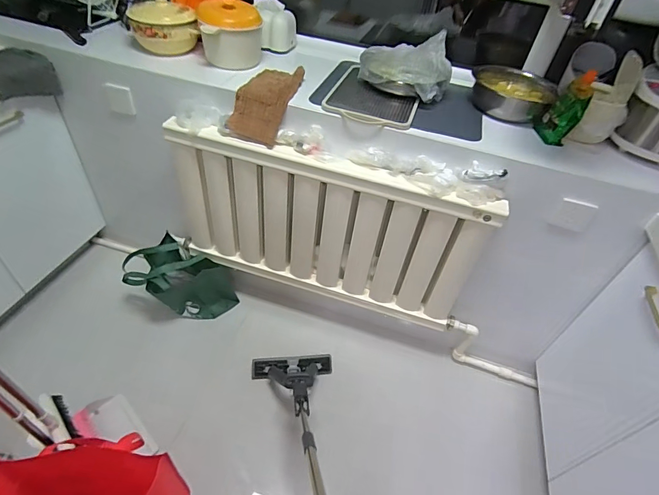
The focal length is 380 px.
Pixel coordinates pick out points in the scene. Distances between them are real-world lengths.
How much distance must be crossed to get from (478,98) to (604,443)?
0.99m

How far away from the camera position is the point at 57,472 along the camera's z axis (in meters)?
0.84

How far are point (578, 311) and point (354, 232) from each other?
74.4 centimetres

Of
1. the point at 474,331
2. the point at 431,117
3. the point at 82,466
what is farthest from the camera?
the point at 474,331

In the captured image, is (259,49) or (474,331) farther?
(474,331)

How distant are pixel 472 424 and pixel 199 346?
1.06 m

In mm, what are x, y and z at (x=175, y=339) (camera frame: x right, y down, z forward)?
(-578, 347, 1444)

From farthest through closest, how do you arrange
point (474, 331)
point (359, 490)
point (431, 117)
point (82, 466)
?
point (474, 331) → point (359, 490) → point (431, 117) → point (82, 466)

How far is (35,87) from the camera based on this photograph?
112.2 centimetres

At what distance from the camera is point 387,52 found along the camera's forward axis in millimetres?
1135

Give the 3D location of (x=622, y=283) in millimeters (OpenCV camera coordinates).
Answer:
(793, 98, 1038)

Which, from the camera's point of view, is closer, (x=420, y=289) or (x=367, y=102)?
(x=367, y=102)

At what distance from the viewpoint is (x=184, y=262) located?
1.36 metres

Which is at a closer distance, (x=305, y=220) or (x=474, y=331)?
(x=305, y=220)

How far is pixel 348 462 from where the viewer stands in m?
1.23

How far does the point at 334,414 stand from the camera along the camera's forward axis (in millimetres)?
1400

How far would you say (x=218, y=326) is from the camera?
4.996 ft

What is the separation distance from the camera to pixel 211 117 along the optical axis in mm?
1103

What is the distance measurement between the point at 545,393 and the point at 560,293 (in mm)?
333

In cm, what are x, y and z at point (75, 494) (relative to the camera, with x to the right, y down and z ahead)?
(-57.0, 55.4, 86.2)

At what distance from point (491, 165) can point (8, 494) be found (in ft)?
4.20

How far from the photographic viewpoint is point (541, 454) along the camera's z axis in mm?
1241

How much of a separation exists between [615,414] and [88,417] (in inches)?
57.75
